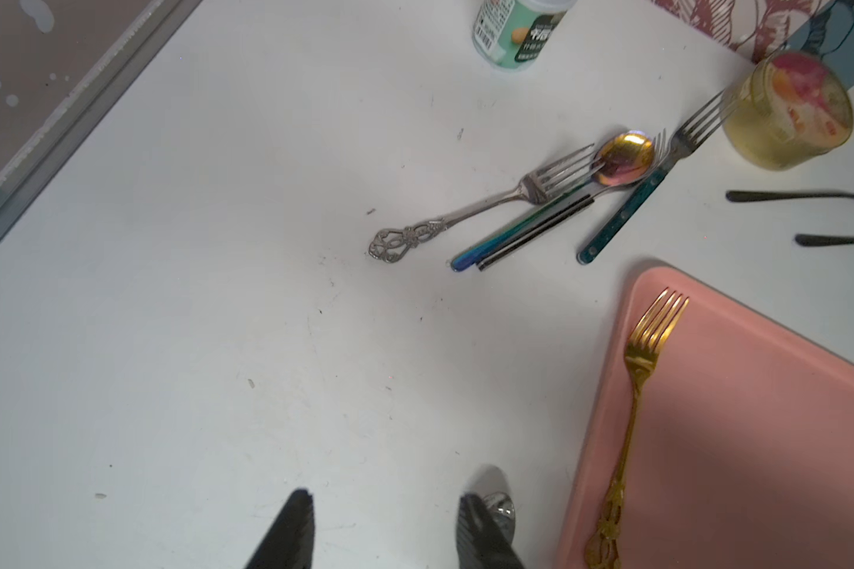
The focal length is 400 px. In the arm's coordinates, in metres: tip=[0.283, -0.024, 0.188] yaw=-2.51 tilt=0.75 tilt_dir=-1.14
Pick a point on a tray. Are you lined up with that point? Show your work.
Tray: at (808, 490)
Where the gripper would land if lowered vertically: (341, 437)
Gap right in the picture ~ 0.364 m
Gap up in the picture ~ -0.042 m
Picture right, in the arm's axes = (cos(yaw), sin(yaw)) = (cos(-2.51), sin(-2.51)) = (-0.807, -0.590)
Picture up, in the arm's axes = (-sin(yaw), cos(yaw)) = (0.590, -0.807)
Move = gap right * picture right + gap up * picture up = 0.364 * (-0.807, -0.590) + (-0.042) * (0.590, -0.807) = (-0.319, -0.181) m
New position = tip + move = (0.283, -0.024) + (-0.319, -0.181) = (-0.036, -0.205) m
Distance to move = sqrt((-0.319)**2 + (-0.181)**2) = 0.367 m
Lined up (within 0.02 m)? 0.367 >= 0.02, so no
